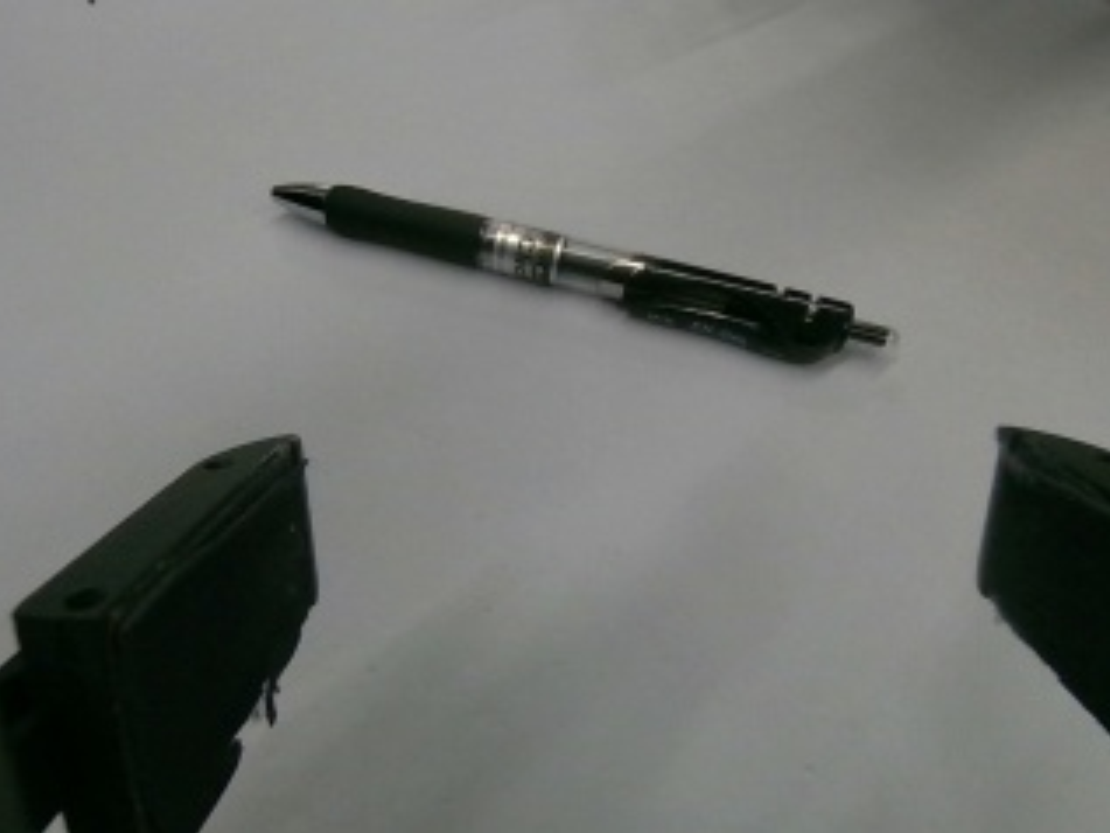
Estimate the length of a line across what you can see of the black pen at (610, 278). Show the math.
Actual size ≈ 14.9 cm
Edges: (270, 194), (878, 345)
Apparent size = √((878 − 270)² + (345 − 194)²) = 626 px
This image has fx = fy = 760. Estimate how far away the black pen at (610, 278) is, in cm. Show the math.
Distance = focal length × actual size / apparent size = 760 × 14.9 / 626 = 18.1 cm
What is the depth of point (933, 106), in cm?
23.8
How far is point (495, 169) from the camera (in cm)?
20.6
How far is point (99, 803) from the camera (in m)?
0.060
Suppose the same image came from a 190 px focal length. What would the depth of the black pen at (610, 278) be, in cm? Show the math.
Distance = focal length × actual size / apparent size = 190 × 14.9 / 626 = 4.5 cm
